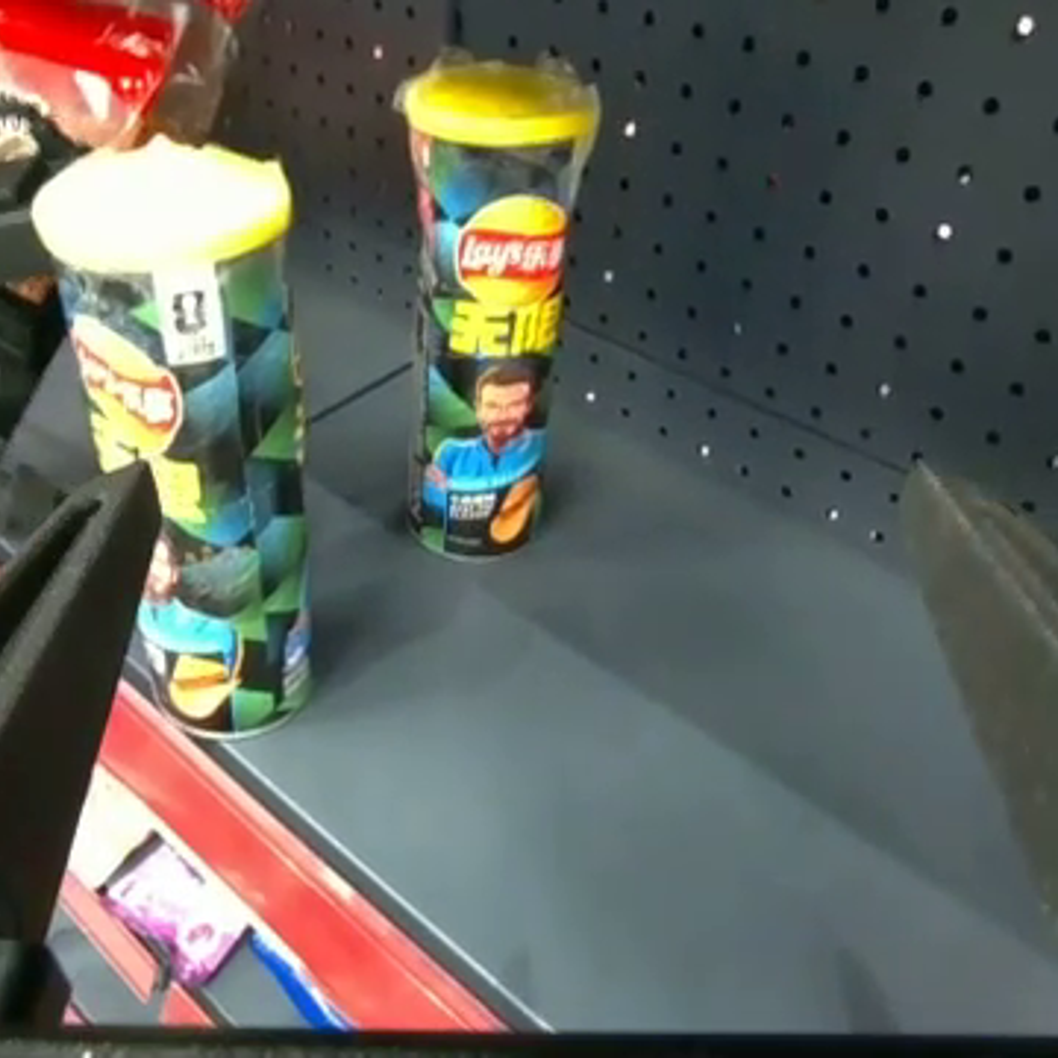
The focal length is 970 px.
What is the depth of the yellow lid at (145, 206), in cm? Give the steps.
True size: about 6.5 cm
Edge pixels: (37, 224), (286, 184)
Size in the image = sqrt((286 - 37)^2 + (224 - 184)^2) = 252 px
Distance = focal length * true size / size in the image = 970 * 6.5 / 252 = 25.0 cm
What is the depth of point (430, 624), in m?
0.43
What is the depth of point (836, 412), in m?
0.46
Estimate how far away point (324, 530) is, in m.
0.48
